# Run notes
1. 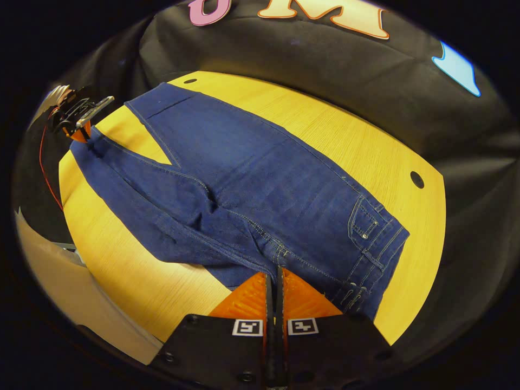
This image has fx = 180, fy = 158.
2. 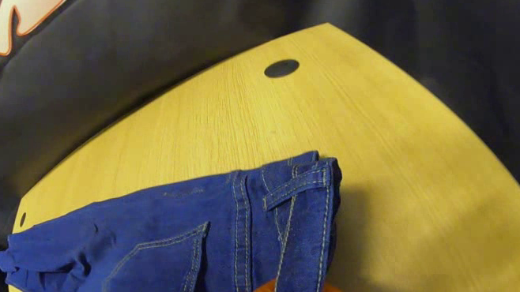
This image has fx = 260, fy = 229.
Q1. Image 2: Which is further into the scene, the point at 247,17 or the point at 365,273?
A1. the point at 247,17

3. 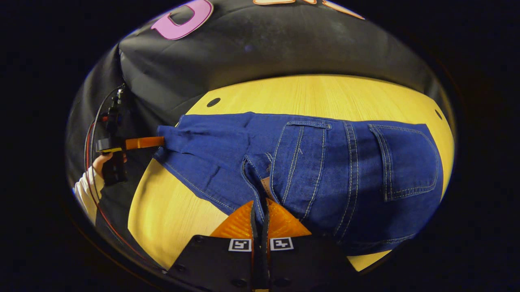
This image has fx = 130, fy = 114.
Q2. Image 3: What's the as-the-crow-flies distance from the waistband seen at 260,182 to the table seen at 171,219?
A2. approximately 0.200 m

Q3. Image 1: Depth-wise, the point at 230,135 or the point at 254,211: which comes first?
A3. the point at 254,211

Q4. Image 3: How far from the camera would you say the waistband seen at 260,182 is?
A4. approximately 0.160 m

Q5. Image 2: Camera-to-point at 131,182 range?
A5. approximately 0.334 m

